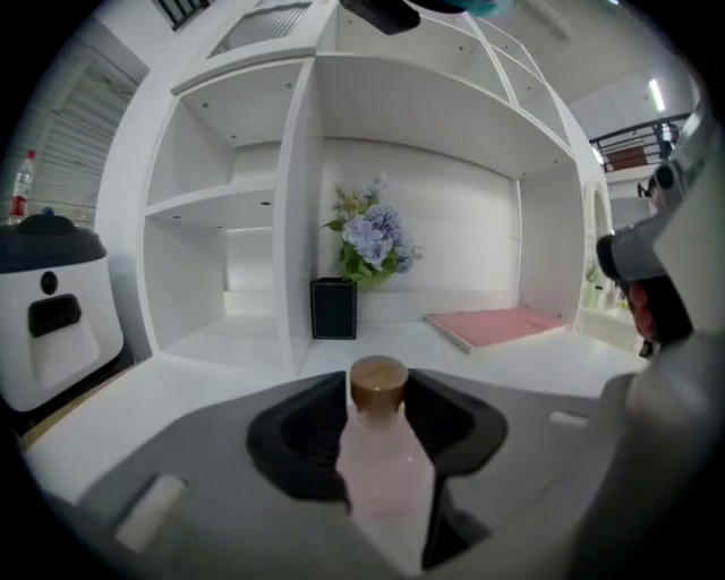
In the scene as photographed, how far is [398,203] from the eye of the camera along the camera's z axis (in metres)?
0.448

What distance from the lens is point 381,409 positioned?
0.266 ft

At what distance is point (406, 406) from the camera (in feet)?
0.291

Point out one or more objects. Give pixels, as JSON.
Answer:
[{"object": "small container", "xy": [383, 463]}]

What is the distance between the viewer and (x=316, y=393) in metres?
0.067

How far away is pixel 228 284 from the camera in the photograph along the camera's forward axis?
406 mm

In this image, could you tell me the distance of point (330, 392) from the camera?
0.073 meters

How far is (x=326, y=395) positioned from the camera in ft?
0.233

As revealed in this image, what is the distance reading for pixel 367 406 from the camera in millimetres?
81
